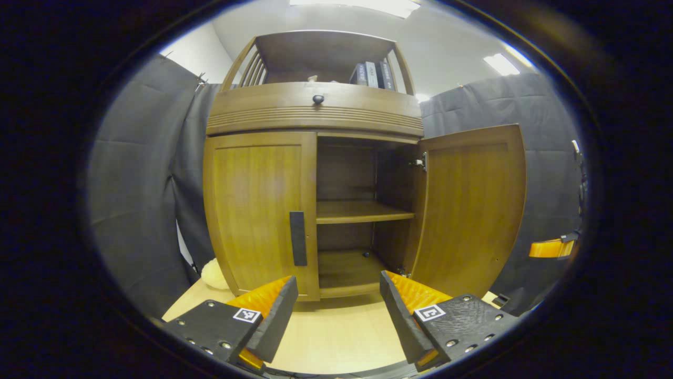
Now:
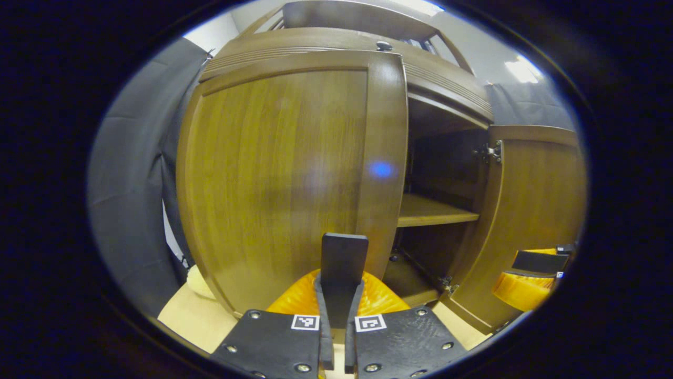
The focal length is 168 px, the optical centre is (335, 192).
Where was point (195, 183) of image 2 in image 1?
[230, 186]
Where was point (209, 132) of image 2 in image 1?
[236, 164]
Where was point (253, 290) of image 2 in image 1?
[255, 241]
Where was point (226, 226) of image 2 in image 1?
[246, 204]
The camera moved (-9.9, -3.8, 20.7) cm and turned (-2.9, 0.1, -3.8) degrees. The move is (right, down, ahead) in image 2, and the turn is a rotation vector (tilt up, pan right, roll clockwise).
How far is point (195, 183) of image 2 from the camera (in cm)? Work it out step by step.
Match in image 1: (230, 186)
Lens distortion: too large to triangulate
Estimated depth ~ 12.9 cm
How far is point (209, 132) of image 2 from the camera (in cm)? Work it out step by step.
Match in image 1: (236, 164)
Lens distortion: too large to triangulate
Estimated depth ~ 12.2 cm
